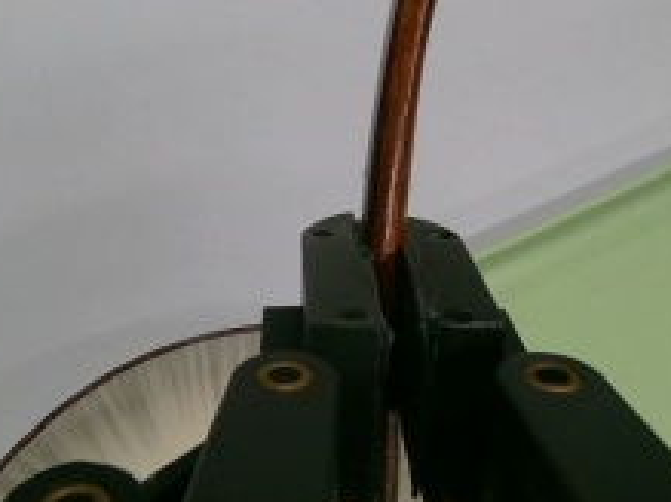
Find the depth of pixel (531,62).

About 11.8 in.

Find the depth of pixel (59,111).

About 9.0 in.

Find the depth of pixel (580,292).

About 10.0 in.

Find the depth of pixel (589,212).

About 10.3 in.

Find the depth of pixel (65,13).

About 9.7 in.

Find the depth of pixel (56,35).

About 9.5 in.

